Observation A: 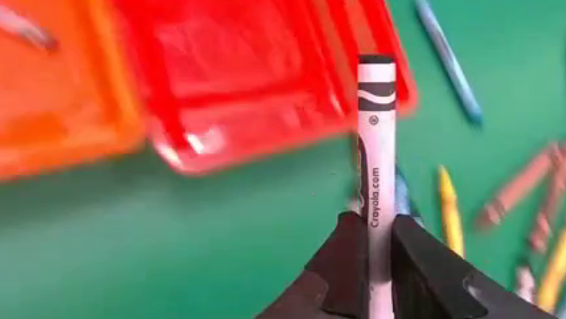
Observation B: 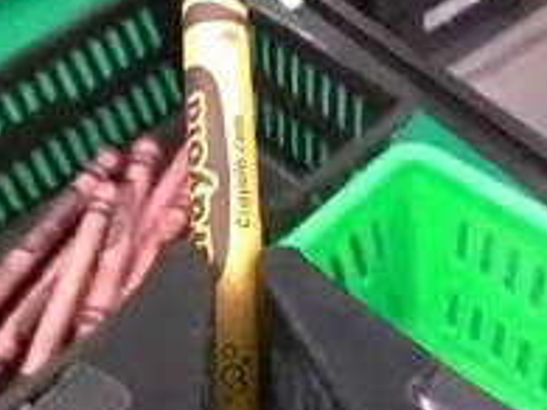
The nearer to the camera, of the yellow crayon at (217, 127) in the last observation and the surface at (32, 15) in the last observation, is the yellow crayon at (217, 127) in the last observation.
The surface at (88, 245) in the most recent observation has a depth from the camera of 281 mm.
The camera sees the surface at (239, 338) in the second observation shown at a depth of 94 mm.
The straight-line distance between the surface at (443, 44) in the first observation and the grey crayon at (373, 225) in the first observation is 213 mm.
